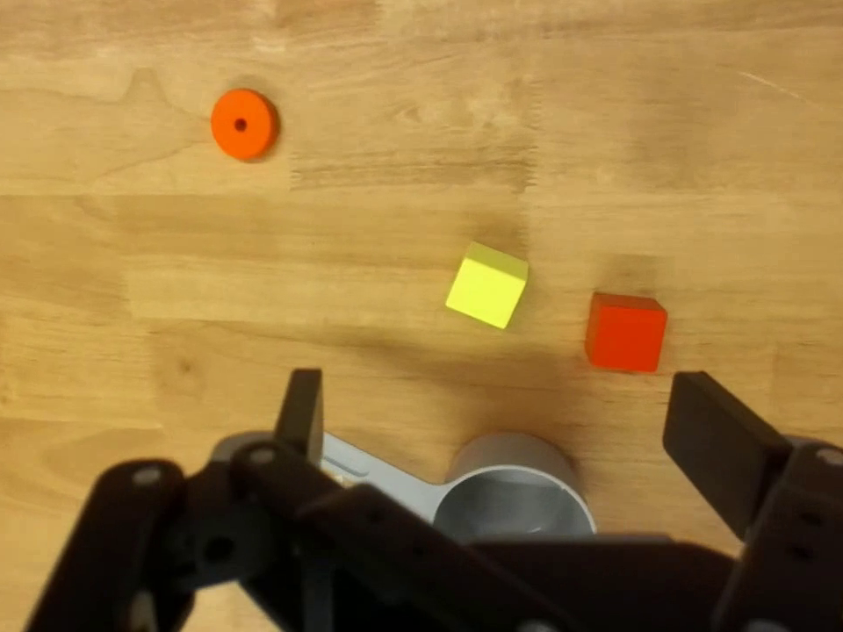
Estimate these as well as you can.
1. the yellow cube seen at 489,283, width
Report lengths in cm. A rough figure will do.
3 centimetres or so.
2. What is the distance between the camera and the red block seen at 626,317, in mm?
It's about 321 millimetres away.
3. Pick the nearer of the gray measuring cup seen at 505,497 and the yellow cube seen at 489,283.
The yellow cube is the nearer one.
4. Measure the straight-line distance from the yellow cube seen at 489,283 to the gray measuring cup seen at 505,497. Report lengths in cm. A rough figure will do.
approx 14 centimetres
